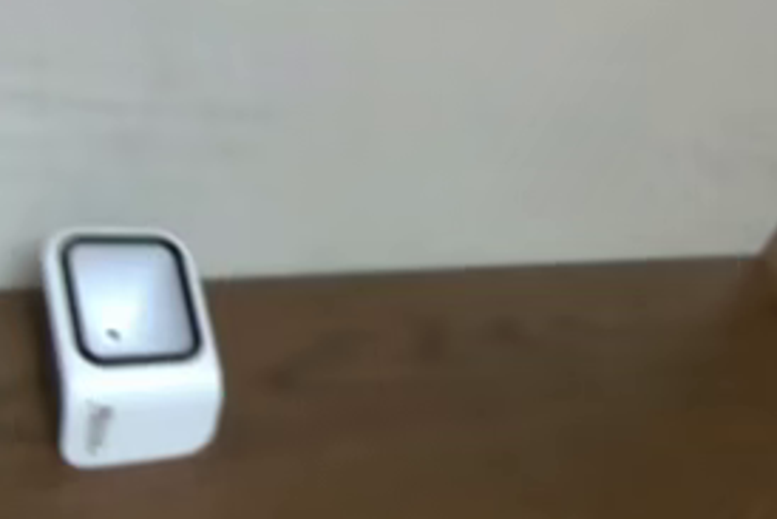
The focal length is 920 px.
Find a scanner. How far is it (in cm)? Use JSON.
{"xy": [134, 341], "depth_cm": 51.6}
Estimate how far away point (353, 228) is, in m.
0.721
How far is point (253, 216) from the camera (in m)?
0.660
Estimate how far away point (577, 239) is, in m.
0.894
